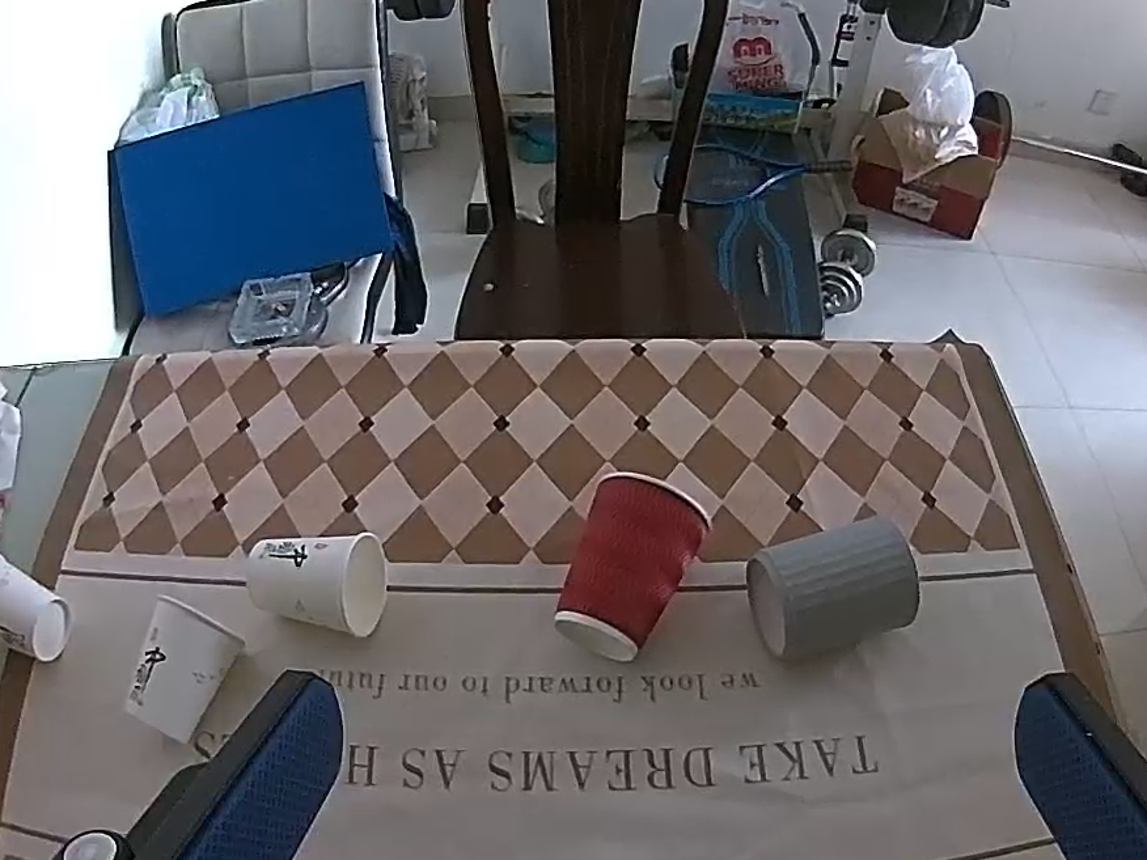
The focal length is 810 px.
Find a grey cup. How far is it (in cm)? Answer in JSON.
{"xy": [833, 589], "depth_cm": 52.8}
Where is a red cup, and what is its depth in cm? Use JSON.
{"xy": [630, 563], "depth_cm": 53.6}
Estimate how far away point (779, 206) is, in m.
1.888
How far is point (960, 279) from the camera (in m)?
2.048
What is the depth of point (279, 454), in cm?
64.3
